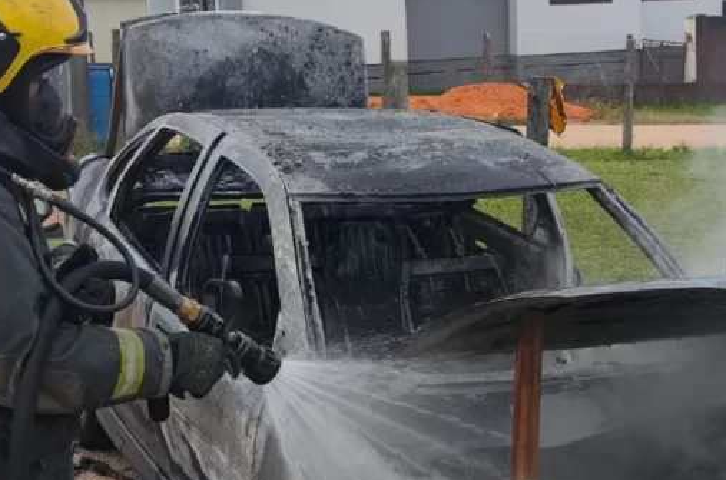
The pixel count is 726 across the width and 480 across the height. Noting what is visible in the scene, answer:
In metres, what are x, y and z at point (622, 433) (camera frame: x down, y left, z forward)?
(0.57, -0.77, 3.56)

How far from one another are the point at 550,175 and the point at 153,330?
188cm

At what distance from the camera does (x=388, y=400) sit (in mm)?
3386

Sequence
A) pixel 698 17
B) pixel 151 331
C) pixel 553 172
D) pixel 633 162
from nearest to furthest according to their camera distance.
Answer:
pixel 151 331
pixel 553 172
pixel 633 162
pixel 698 17

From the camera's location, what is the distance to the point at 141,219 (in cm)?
567

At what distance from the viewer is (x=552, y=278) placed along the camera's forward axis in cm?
464

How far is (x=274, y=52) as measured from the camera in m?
7.15

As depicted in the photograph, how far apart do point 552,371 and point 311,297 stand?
769mm

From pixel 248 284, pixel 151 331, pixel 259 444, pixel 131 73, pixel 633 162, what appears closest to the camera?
pixel 151 331

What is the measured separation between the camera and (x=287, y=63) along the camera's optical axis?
23.5ft

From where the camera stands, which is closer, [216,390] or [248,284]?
[216,390]

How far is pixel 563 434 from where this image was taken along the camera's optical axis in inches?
138

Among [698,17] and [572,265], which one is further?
[698,17]

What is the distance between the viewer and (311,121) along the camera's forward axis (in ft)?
15.1

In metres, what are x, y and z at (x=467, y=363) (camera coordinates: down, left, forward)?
(0.35, -0.29, 3.41)

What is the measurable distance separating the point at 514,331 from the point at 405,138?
1522 mm

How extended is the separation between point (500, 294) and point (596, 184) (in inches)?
25.1

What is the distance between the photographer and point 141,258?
4333mm

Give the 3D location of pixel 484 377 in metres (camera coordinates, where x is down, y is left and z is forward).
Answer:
(0.40, -0.35, 3.53)

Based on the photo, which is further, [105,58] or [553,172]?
[105,58]

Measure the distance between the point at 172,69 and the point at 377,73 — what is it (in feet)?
64.4

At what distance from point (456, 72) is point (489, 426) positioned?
1020 inches

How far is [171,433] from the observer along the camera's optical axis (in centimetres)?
417
